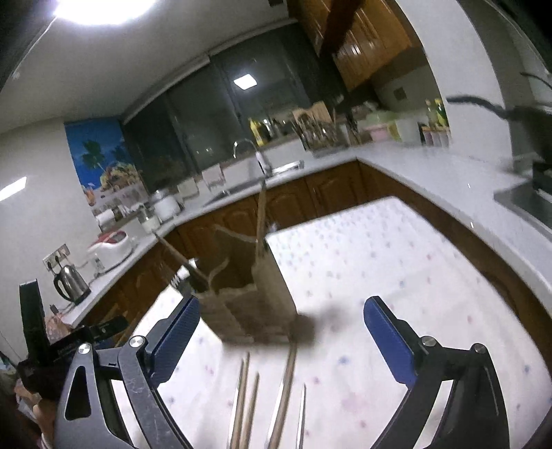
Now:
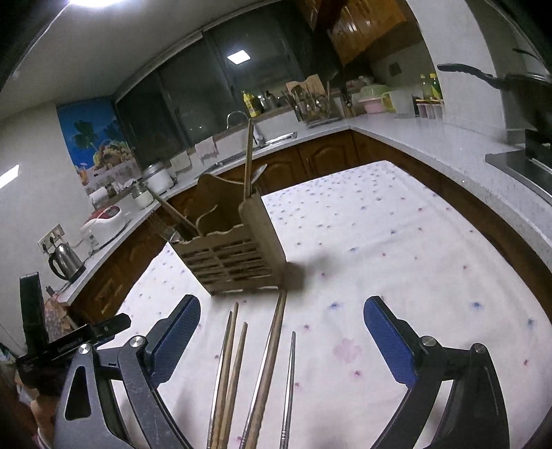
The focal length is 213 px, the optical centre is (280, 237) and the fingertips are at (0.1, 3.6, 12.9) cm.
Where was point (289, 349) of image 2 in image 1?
[299, 400]
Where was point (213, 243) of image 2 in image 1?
[225, 299]
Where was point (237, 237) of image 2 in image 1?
[249, 296]
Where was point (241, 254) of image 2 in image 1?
[253, 310]
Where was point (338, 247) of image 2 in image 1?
[348, 299]
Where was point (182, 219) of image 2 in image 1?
[192, 270]
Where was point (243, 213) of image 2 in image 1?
[256, 276]
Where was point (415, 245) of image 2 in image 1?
[423, 296]
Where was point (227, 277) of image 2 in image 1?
[239, 328]
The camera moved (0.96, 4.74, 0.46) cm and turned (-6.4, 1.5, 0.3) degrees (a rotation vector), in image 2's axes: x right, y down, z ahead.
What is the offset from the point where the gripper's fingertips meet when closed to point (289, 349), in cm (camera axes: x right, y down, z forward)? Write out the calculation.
Match in image 1: (299, 400)
Lens distortion: too large to triangulate
Depth ≈ 21.9 cm
Right of the camera ≈ 1.0 cm
Down from the camera ≈ 12.8 cm
Offset = (right, down, depth) − fingertips = (1.0, 12.8, 21.9) − (0.1, 3.6, 12.9) = (0.9, 9.2, 9.0) cm
Between the fingers? no
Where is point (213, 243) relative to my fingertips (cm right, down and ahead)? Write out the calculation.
Match in image 1: (225, 299)
Lens distortion: too large to triangulate
Depth ≈ 28.0 cm
Right of the camera ≈ -9.1 cm
Down from the camera ≈ 0.8 cm
Offset = (right, down, depth) − fingertips = (-9.1, 0.8, 28.0) − (0.1, 3.6, 12.9) = (-9.2, -2.8, 15.1) cm
Between the fingers? no
